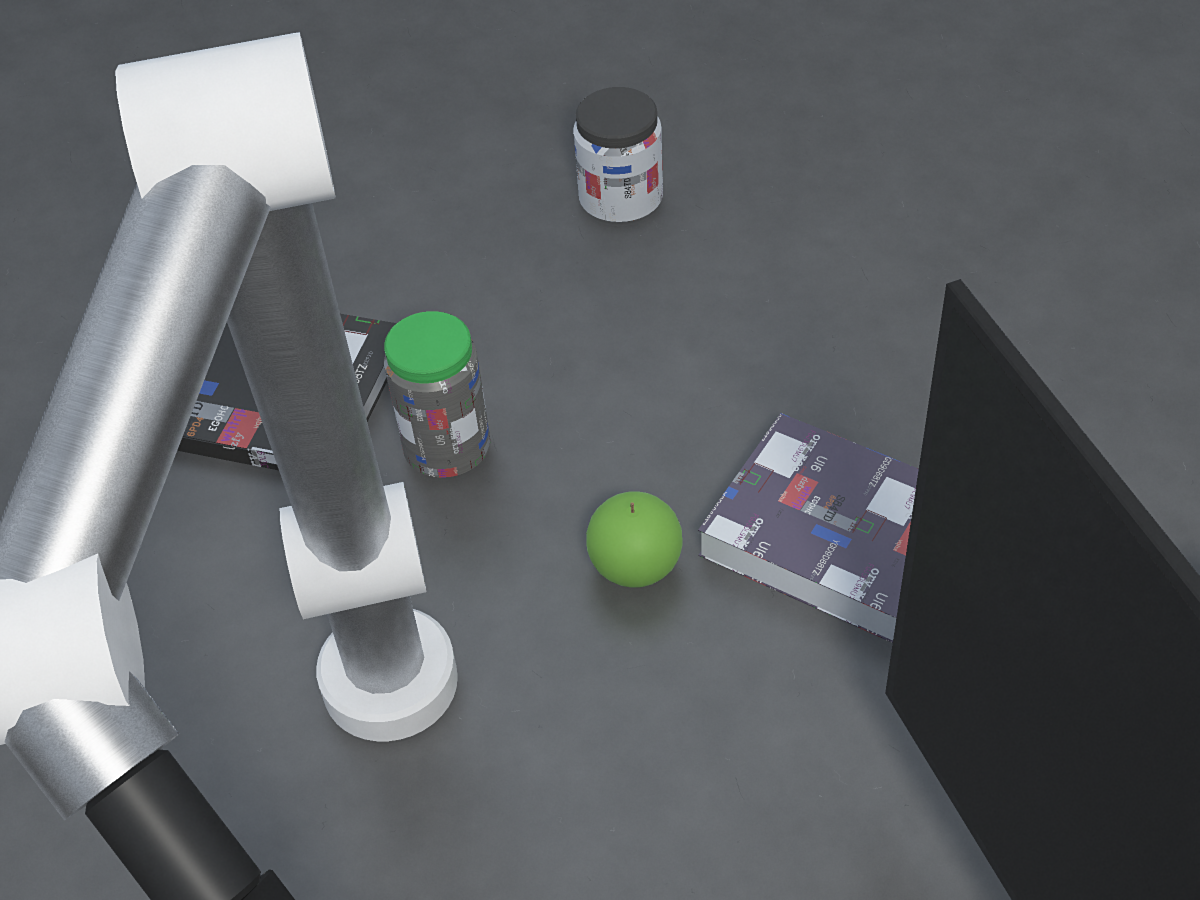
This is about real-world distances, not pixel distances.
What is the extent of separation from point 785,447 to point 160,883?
0.74 meters

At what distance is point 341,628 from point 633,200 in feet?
1.88

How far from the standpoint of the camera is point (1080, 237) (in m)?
1.52

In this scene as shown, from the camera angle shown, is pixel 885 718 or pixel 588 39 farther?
pixel 588 39

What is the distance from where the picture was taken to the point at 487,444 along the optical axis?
4.514 ft

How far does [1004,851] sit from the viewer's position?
0.98 metres

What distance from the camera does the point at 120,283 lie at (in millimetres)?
725

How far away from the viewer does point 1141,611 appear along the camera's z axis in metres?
0.73

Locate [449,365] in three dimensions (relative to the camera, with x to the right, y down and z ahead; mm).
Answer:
(-116, -65, 1277)

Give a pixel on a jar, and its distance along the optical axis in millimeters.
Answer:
(618, 154), 1497 millimeters

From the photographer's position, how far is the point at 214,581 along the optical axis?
4.315ft

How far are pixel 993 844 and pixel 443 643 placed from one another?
43.0 centimetres

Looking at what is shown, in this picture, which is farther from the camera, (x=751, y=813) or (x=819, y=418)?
(x=819, y=418)

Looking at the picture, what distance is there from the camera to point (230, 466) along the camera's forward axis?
139.3 centimetres

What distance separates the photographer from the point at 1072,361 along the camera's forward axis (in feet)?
4.66

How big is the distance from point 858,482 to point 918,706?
293mm

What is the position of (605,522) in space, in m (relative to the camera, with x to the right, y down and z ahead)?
(0.004, 0.055, 1.253)

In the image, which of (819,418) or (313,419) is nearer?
(313,419)
